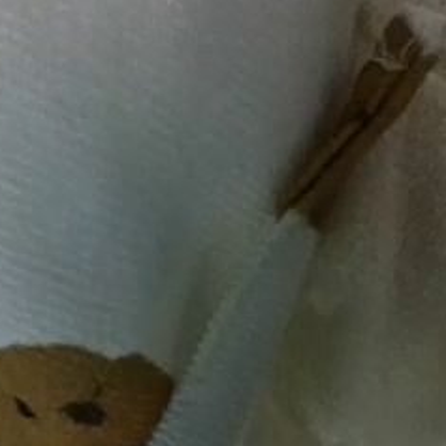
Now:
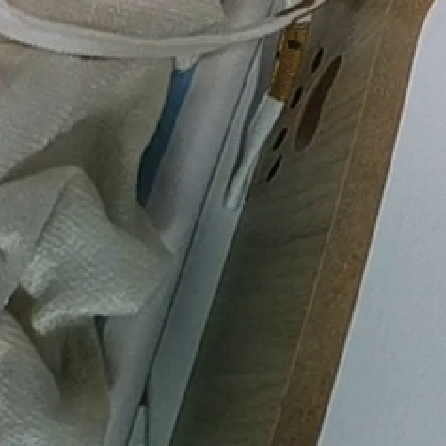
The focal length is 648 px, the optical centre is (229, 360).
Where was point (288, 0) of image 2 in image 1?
out of view
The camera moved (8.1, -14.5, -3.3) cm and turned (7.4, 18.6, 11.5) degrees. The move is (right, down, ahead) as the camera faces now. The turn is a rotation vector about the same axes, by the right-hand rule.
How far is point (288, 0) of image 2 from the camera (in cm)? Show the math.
In image 1: out of view, so can't triangulate
Depth ~ 20.4 cm
